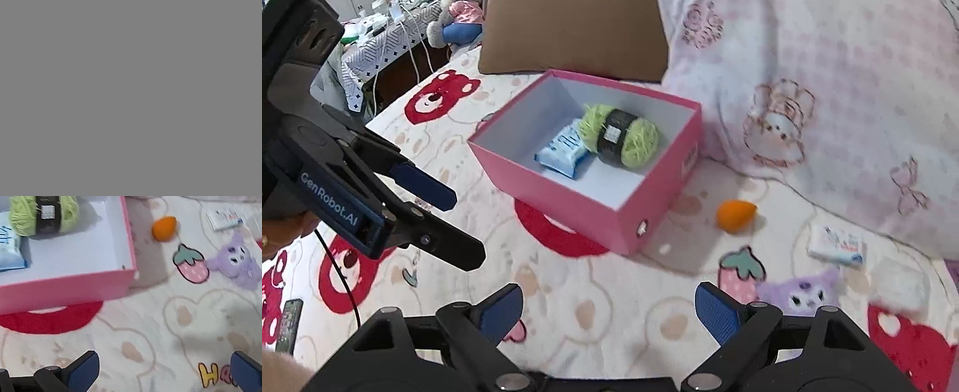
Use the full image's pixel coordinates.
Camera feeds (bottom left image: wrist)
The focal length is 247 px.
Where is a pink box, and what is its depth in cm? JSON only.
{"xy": [35, 300], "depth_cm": 30.6}
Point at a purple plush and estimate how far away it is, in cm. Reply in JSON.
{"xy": [237, 259], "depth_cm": 44.0}
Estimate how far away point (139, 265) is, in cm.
42.2
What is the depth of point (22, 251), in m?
0.365
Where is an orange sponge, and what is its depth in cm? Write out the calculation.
Position in the image: (165, 227)
Endpoints: (164, 216), (164, 242)
Span in the image = 242 - 216 = 26 px
Real span ≈ 4.7 cm
Distance = focal length * real span / span in the image = 247 * 4.7 / 26 = 44.7 cm
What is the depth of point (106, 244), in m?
0.416
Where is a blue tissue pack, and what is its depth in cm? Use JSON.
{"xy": [1, 245], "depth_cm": 33.3}
